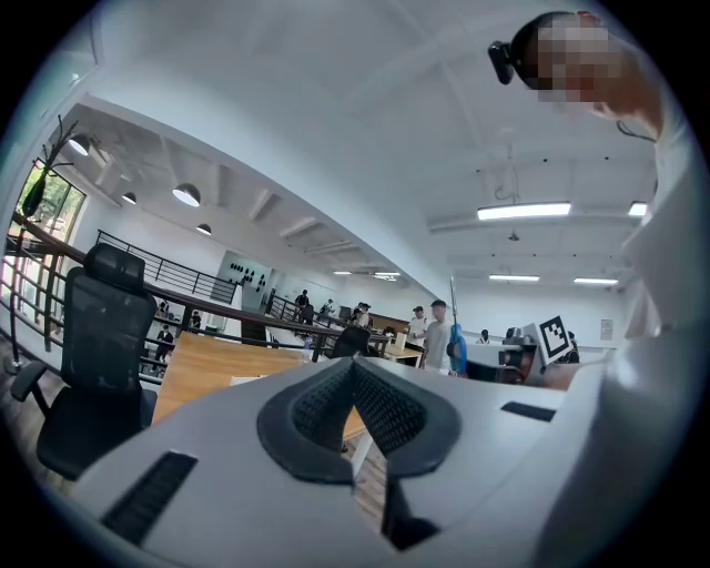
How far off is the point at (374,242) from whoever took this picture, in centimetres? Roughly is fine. ~225 centimetres.
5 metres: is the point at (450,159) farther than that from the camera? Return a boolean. False
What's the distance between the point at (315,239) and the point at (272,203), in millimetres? ~2075 millimetres.
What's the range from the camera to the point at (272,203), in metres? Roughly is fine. ~4.59 metres.
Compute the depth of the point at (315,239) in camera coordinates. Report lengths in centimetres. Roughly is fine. ~620 centimetres.
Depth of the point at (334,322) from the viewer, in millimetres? ~3699 millimetres.
